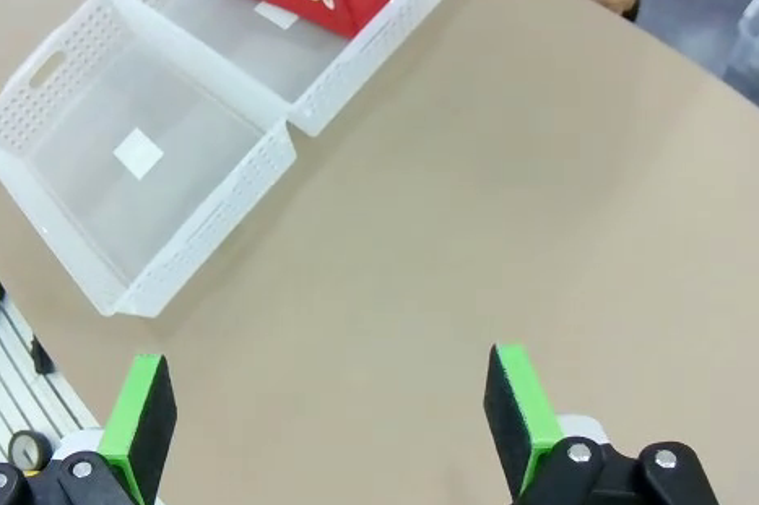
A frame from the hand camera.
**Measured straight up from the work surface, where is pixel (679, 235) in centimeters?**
0.0 cm

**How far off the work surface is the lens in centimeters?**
45.4 cm

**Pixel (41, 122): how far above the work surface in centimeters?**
1.8 cm

